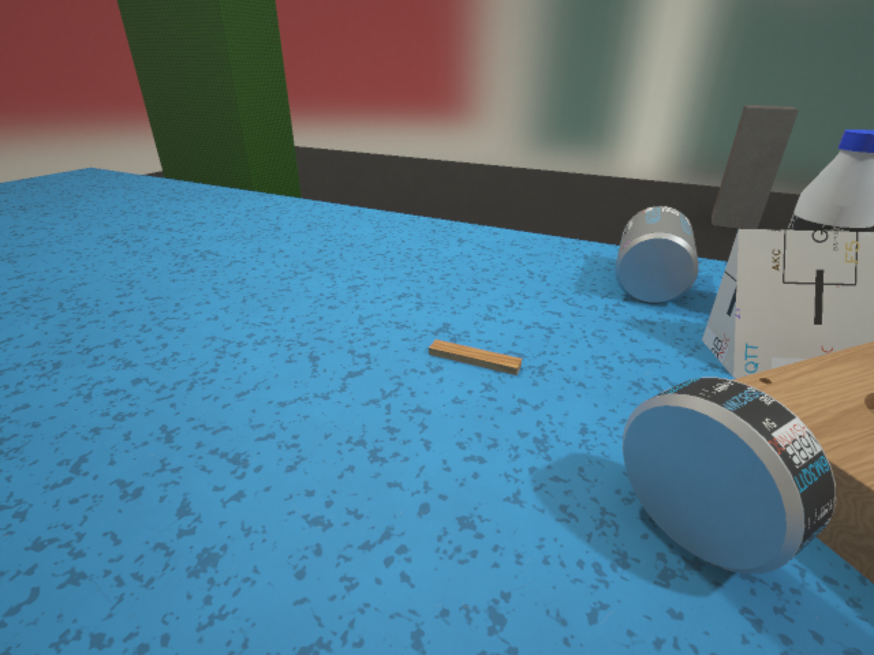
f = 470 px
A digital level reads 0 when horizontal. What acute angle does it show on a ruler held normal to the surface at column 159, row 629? ~90°
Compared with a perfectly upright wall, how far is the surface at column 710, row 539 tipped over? ~0°
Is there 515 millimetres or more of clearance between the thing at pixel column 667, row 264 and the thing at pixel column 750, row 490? no
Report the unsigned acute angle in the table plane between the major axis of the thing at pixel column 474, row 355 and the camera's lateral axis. ~23°
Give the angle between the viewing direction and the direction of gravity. ~61°
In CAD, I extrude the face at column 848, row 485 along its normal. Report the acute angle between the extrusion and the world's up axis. ~89°
